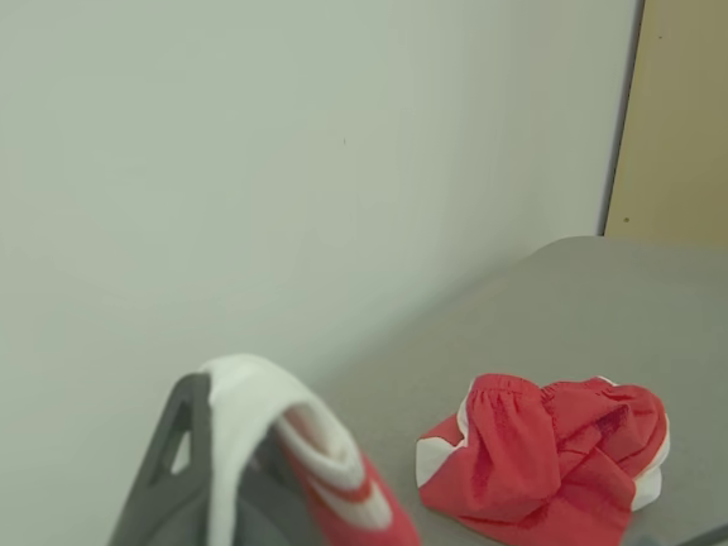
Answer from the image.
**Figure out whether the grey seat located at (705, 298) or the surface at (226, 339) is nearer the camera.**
The surface at (226, 339)

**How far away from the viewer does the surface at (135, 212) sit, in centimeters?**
54.6cm

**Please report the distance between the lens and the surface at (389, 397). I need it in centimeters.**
66.1cm

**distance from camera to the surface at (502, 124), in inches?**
46.9in

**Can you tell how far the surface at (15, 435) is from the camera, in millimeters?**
485mm

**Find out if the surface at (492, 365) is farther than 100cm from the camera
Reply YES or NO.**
NO

